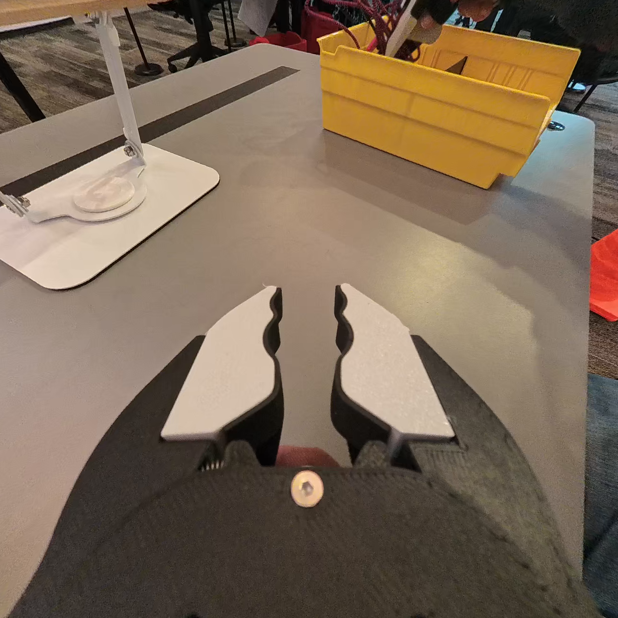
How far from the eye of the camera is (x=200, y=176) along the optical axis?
1.090 ft

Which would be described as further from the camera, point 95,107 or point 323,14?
point 323,14

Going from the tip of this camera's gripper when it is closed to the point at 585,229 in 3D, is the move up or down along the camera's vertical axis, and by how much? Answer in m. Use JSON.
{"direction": "up", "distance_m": 0.083}

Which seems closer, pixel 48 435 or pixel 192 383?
pixel 192 383

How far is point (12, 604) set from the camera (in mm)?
131

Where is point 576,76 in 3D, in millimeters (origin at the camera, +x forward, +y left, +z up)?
(1581, -1632, 1418)

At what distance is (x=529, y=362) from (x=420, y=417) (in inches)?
8.29

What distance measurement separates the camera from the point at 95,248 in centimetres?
25.8

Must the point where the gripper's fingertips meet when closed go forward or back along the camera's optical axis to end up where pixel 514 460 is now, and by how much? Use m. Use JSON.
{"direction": "back", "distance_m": 0.086}

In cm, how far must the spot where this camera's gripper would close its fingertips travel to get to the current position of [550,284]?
26.5

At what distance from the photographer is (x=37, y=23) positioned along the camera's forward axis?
286.1 cm

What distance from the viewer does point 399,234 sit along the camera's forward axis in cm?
29.0

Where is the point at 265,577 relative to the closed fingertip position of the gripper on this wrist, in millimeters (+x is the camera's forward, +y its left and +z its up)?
(-104, 7, -51)

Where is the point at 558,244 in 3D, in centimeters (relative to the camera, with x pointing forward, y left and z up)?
(28.9, -27.8, 7.2)

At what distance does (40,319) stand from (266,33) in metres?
4.129

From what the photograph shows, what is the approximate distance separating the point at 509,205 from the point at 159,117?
53.6cm

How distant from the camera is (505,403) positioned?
0.633ft

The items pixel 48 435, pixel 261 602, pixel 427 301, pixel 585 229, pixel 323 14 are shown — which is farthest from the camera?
pixel 323 14

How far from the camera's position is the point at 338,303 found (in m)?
0.120

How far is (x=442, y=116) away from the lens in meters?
0.308

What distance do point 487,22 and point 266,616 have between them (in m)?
1.910

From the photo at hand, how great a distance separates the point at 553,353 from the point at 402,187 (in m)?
0.245

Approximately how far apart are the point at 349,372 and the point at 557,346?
244mm

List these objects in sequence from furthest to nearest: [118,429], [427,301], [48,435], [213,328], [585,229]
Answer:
[585,229]
[427,301]
[48,435]
[213,328]
[118,429]

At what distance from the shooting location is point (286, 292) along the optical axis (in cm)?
24.1

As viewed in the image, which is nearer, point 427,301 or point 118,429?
point 118,429

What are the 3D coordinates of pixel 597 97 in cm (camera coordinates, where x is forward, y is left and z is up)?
(245.8, -273.8, 200.9)
